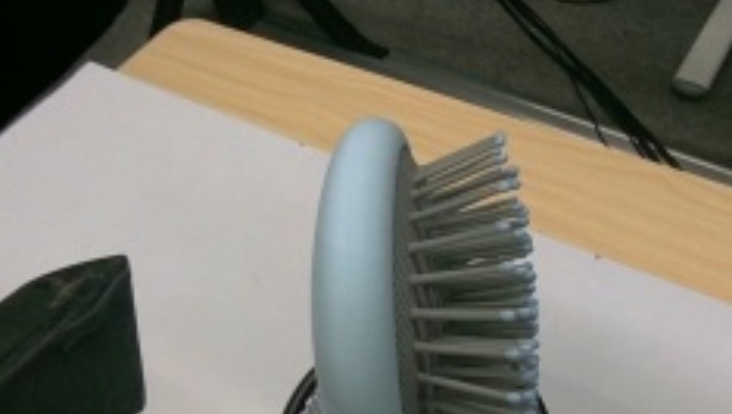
Does the brush @ [409, 362] lie beyond 50mm of the camera? True or false?
Answer:
true
Compute the depth of the point at [727, 113] in camera coordinates.
Answer:
1277mm.
how far is the brush @ [409, 362] from the point at [481, 76] in real life
Answer:
About 1365mm, straight-line.
I'd like the distance from the camera to the point at [481, 76].
Answer:
Roughly 1433mm from the viewpoint.
What's the spatial distance between the point at [503, 322] and the point at [568, 406]?
Answer:
Roughly 210mm in a straight line.
Between the point at [101, 82] and the point at [484, 359], how far is it?
Answer:
They're about 457mm apart.
distance camera the point at [316, 48]
Answer:
Its depth is about 1547mm.
which is deeper the point at [101, 82] or the point at [484, 359]
Answer:
The point at [101, 82] is deeper.
